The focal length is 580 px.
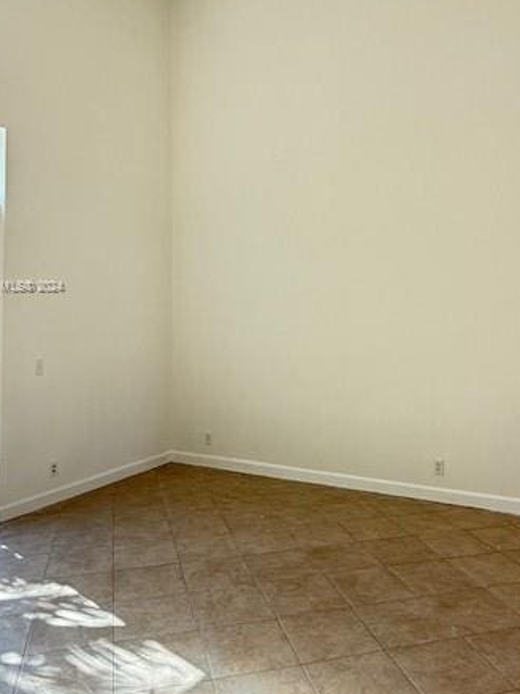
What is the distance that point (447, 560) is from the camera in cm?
365

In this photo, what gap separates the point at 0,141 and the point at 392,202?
3089 mm

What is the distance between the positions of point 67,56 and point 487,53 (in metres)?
3.38

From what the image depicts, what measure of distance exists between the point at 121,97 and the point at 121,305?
1.92 meters

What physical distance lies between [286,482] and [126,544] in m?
1.73

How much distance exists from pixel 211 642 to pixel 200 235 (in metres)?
3.78

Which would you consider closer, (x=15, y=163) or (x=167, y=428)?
(x=15, y=163)

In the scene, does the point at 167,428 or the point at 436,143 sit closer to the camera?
the point at 436,143

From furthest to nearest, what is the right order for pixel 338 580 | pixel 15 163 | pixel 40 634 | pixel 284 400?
pixel 284 400, pixel 15 163, pixel 338 580, pixel 40 634

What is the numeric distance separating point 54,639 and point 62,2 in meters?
4.53

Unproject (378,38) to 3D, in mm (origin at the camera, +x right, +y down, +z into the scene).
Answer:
(1007, -2627, 4654)

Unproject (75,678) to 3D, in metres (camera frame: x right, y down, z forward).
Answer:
(-0.76, 1.36, 2.53)

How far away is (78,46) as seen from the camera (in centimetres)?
463

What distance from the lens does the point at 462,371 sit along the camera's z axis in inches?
178

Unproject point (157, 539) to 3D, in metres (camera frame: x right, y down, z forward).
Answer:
(-0.68, 1.27, 4.01)

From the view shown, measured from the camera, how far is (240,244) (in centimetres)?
543

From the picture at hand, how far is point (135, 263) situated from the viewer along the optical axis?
5418 millimetres

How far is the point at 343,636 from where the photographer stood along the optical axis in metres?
2.85

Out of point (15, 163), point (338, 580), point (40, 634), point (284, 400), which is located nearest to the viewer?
point (40, 634)

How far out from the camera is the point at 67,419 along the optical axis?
4.81 m

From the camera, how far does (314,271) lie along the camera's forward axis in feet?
16.7

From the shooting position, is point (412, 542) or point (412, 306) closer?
point (412, 542)

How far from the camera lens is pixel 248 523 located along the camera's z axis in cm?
429
